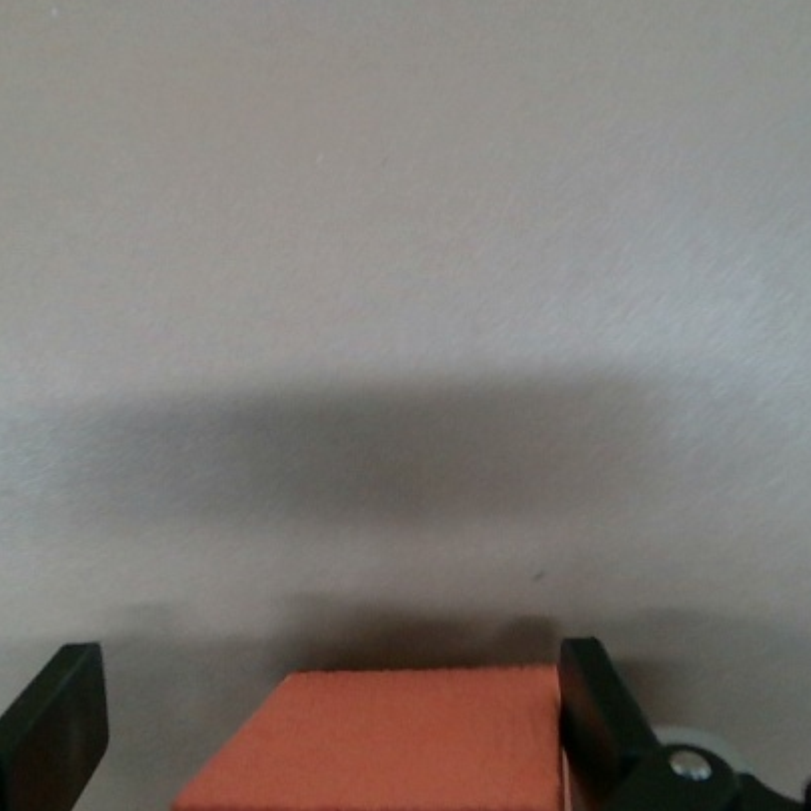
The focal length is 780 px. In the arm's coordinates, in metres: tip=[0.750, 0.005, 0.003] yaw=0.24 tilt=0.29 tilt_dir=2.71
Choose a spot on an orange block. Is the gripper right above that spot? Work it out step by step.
Orange block: at (381, 753)
Where the gripper would land: (341, 644)
Offset right in the picture ≈ 0.018 m
Offset up in the picture ≈ -0.006 m
Picture right, in the arm's axes = (cos(yaw), sin(yaw)) = (cos(0.24), sin(0.24)) = (0.971, 0.238)
Picture up, in the arm's axes = (-sin(yaw), cos(yaw)) = (-0.238, 0.971)
Move = offset right × picture right + offset up × picture up = 0.018 × (0.971, 0.238) + (-0.006) × (-0.238, 0.971) = (0.019, -0.002) m
New position = tip + move = (0.750, 0.005) + (0.019, -0.002) = (0.769, 0.003) m
Length of the move = √(0.019² + (-0.002)²) = 0.019 m
Lined up (within 0.02 m)? 0.019 < 0.02, so yes
